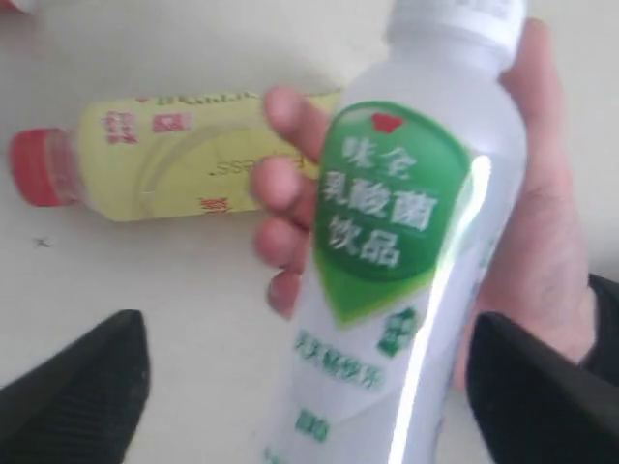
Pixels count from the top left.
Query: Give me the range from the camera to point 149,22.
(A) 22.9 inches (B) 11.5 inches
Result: (B)
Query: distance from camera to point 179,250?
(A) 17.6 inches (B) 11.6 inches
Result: (B)
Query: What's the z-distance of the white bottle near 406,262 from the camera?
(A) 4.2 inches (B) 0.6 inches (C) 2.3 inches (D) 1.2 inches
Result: (A)
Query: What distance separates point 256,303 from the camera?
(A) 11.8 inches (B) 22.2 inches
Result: (A)
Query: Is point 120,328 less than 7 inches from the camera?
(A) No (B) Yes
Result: (B)
